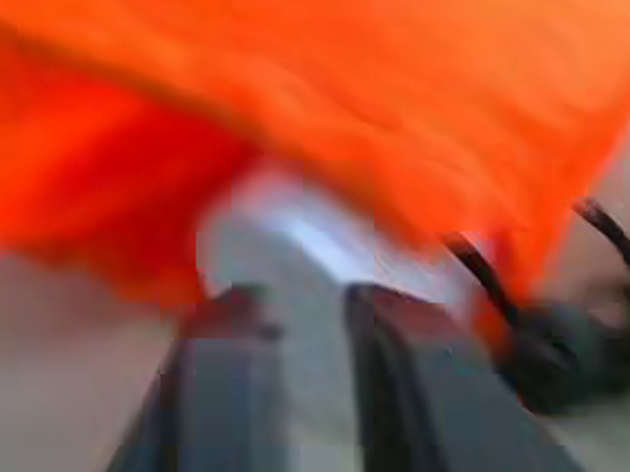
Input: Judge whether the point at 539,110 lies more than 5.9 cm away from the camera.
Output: yes
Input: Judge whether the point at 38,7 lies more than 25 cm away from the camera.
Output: no
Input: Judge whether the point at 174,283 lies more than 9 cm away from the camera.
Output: yes
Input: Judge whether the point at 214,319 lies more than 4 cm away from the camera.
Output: yes
